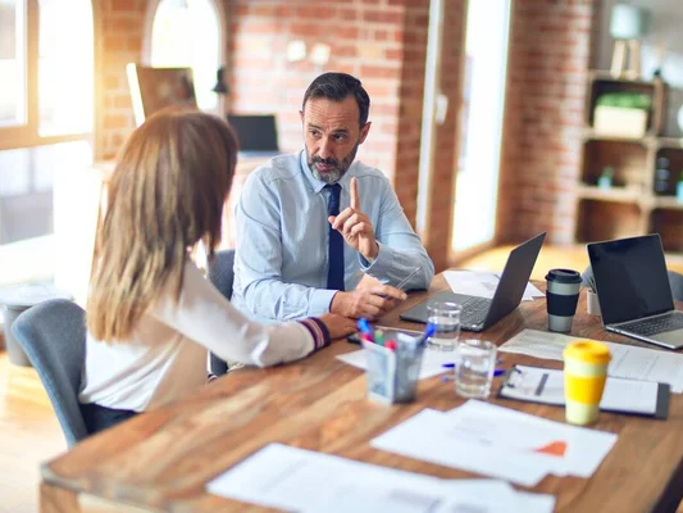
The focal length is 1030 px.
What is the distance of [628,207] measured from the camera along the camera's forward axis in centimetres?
774

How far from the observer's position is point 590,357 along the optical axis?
1918 millimetres

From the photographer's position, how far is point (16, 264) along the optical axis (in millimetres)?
4623

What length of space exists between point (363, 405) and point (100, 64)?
9.92 feet

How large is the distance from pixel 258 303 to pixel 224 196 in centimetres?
74

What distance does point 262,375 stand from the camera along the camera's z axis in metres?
2.11

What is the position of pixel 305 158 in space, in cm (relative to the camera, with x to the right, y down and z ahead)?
(-11, -29, 303)

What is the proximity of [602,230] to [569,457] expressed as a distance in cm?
633

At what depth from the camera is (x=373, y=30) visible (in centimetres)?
551

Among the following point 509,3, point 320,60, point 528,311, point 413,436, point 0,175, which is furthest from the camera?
point 509,3

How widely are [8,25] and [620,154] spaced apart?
488 centimetres

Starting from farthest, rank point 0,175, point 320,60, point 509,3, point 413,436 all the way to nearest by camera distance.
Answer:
point 509,3 → point 320,60 → point 0,175 → point 413,436

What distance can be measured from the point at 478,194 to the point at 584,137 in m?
0.90

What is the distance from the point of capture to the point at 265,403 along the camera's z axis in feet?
6.39

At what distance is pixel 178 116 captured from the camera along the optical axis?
2.06 m

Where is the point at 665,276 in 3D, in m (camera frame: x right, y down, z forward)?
(0.91, 0.06, 2.86)

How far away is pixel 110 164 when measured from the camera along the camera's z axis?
4.51 metres

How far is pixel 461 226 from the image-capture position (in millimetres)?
7287

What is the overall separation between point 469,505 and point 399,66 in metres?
4.21

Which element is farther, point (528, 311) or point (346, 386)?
point (528, 311)

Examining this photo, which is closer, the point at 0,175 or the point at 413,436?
the point at 413,436

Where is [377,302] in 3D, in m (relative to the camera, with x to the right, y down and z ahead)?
(0.09, 0.11, 2.56)
